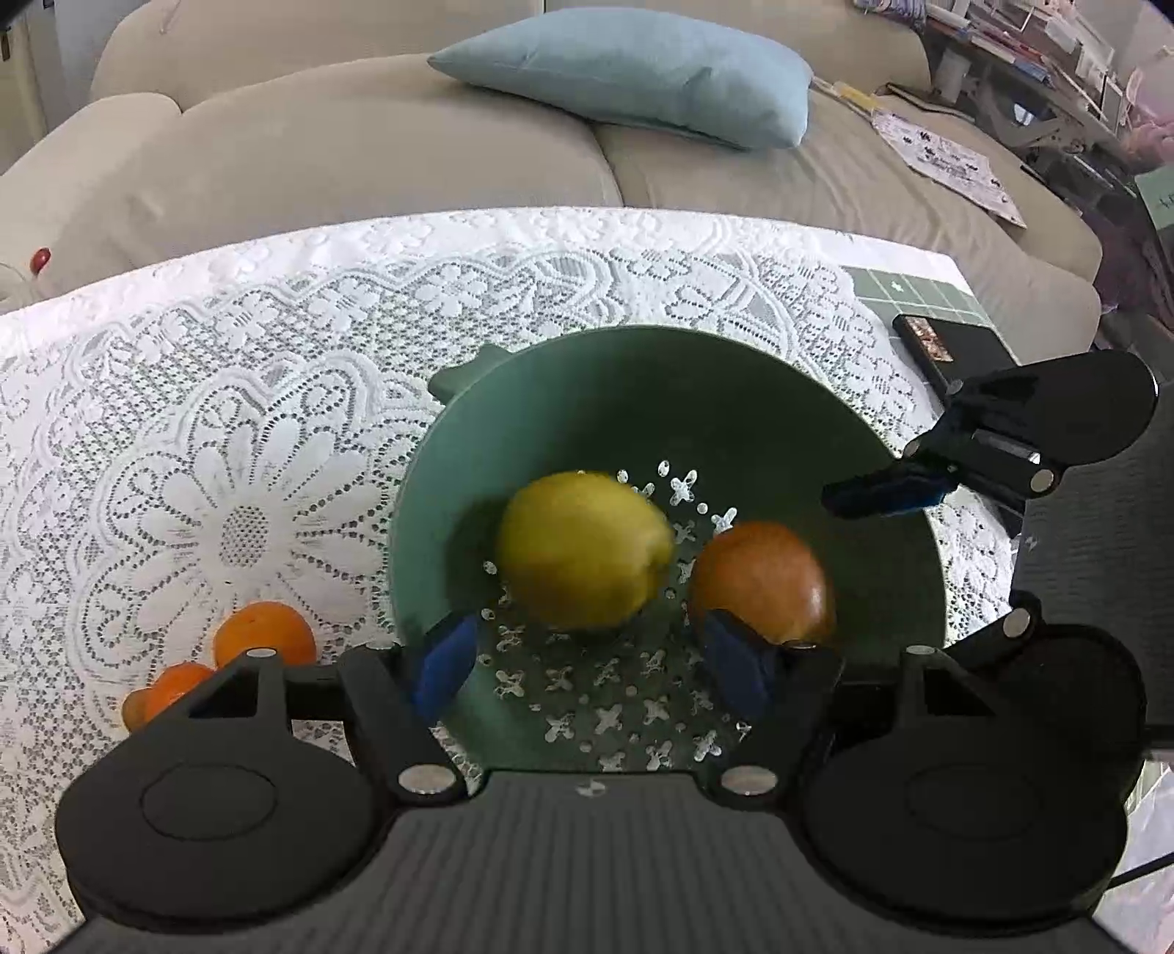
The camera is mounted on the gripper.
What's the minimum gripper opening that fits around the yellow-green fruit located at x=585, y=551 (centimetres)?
About 6.6cm, judging by the image.

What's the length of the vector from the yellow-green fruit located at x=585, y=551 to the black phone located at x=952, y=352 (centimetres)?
Straight line: 37.7cm.

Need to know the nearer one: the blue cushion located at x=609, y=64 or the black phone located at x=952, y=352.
I'd say the black phone.

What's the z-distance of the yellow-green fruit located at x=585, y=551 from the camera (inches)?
Depth: 7.5in.

